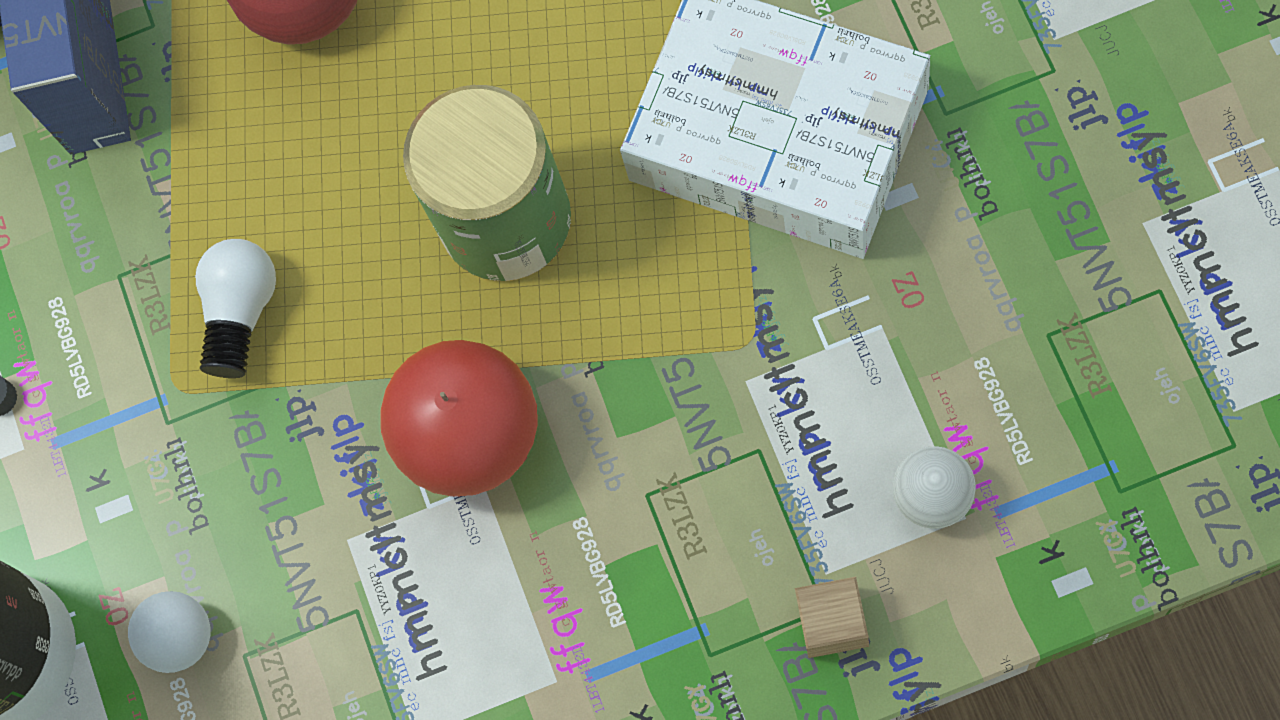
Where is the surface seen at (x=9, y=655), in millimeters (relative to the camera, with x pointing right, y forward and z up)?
(-316, 1157, -148)

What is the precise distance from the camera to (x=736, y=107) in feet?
4.072

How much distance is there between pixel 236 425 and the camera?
50.05 inches

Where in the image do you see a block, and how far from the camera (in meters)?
(832,617), 1.176 meters

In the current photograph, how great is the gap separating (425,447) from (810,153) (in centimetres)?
25.8

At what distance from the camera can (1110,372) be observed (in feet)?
4.036

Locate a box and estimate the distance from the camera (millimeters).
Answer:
[777, 119], 1237 millimeters

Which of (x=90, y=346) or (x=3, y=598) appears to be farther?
(x=90, y=346)

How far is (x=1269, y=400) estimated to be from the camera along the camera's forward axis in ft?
3.994

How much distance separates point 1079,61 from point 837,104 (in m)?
0.148

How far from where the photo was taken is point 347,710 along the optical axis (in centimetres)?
122.1

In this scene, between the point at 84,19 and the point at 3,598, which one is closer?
the point at 3,598

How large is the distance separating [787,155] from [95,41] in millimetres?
395

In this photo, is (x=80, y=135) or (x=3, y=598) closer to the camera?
(x=3, y=598)

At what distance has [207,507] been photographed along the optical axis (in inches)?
49.60

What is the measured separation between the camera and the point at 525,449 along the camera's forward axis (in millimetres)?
1207

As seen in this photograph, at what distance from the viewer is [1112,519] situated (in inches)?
47.56

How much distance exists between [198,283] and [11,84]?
144 millimetres

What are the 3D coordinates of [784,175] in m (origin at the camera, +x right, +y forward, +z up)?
(0.077, 1.227, 0.098)
